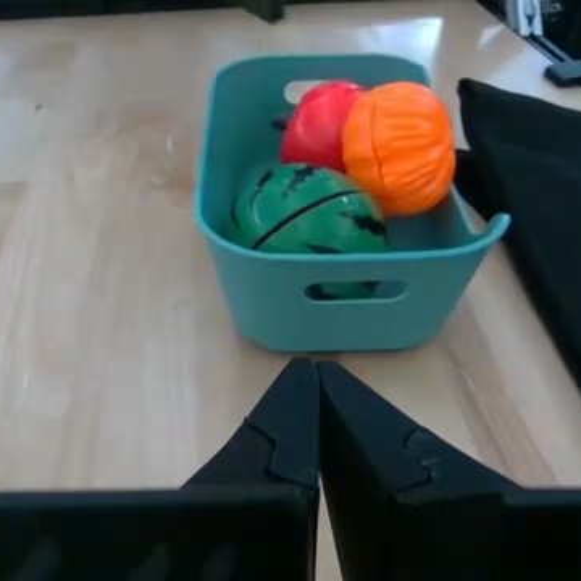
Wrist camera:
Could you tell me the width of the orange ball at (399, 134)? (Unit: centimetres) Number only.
4.2
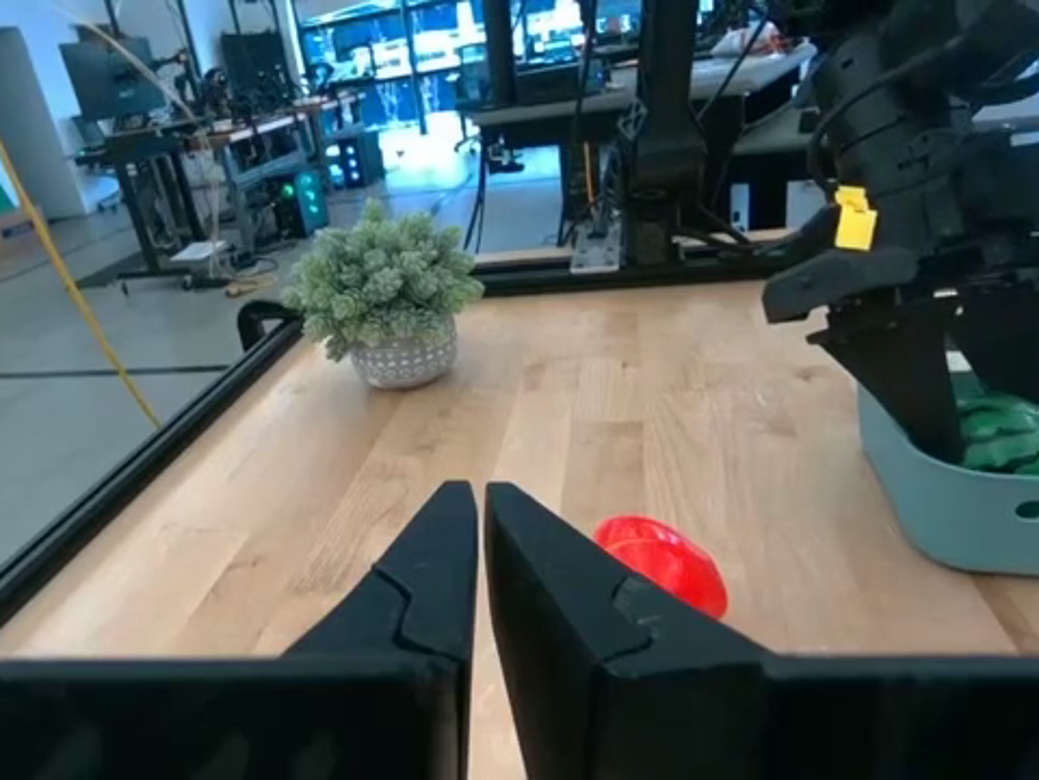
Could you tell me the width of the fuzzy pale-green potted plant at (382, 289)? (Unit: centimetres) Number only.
12.8
